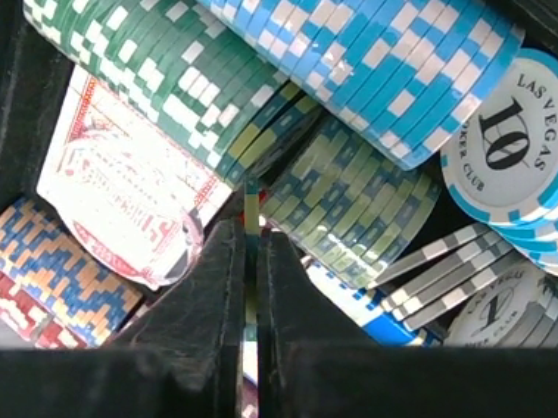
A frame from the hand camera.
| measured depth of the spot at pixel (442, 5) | 0.122 metres. |
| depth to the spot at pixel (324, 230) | 0.160 metres. |
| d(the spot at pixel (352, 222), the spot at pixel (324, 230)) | 0.008 metres. |
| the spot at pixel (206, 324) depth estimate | 0.089 metres. |
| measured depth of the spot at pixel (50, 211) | 0.265 metres. |
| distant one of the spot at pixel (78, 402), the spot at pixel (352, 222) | The spot at pixel (352, 222). |
